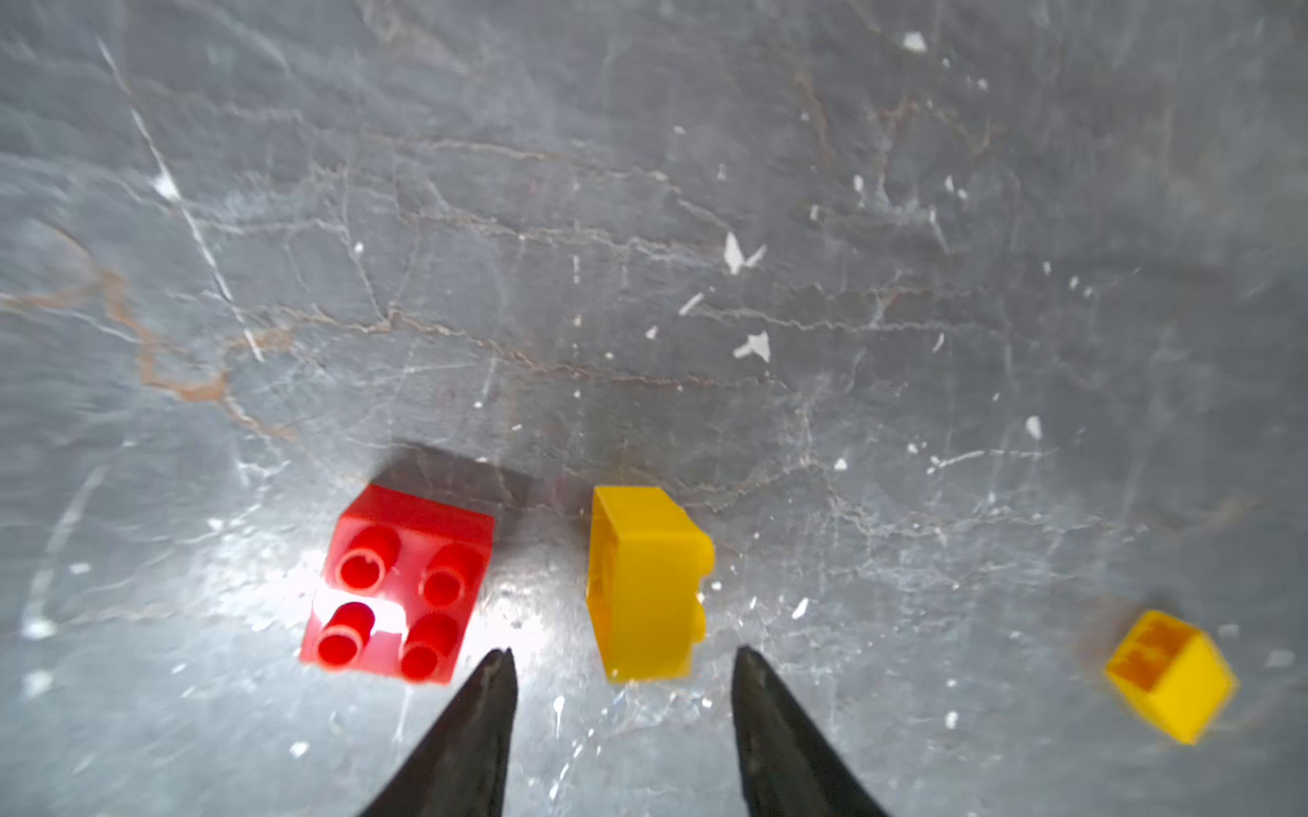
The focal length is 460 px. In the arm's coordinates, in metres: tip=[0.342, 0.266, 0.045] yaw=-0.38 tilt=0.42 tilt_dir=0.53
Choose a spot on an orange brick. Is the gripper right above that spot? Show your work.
Orange brick: at (648, 586)
Spot straight below the gripper: (632, 669)
Offset right in the image ≈ 0.003 m
Offset up in the image ≈ 0.017 m
Image right, in the arm's axes = (cos(yaw), sin(yaw)) = (cos(-0.38), sin(-0.38)) = (0.929, -0.371)
Image up, in the arm's axes = (-sin(yaw), cos(yaw)) = (0.371, 0.929)
Move = offset right × image right + offset up × image up = 0.003 × (0.929, -0.371) + 0.017 × (0.371, 0.929) = (0.009, 0.015) m
Target = tip + move = (0.342, 0.266) + (0.009, 0.015) = (0.351, 0.281) m
Distance to move = √(0.009² + 0.015²) = 0.017 m
Lined up (within 0.02 m)? 0.017 < 0.02, so yes
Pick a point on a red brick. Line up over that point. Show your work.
Red brick: at (400, 583)
Spot straight below the gripper: (632, 669)
Offset right in the image ≈ -0.047 m
Offset up in the image ≈ 0.016 m
Image right, in the arm's axes = (cos(yaw), sin(yaw)) = (cos(-0.38), sin(-0.38)) = (0.929, -0.371)
Image up, in the arm's axes = (-sin(yaw), cos(yaw)) = (0.371, 0.929)
Move = offset right × image right + offset up × image up = -0.047 × (0.929, -0.371) + 0.016 × (0.371, 0.929) = (-0.038, 0.032) m
Target = tip + move = (0.342, 0.266) + (-0.038, 0.032) = (0.304, 0.298) m
Distance to move = √((-0.038)² + 0.032²) = 0.050 m
Lined up to begin with (within 0.02 m)? 0.050 ≥ 0.02, so no
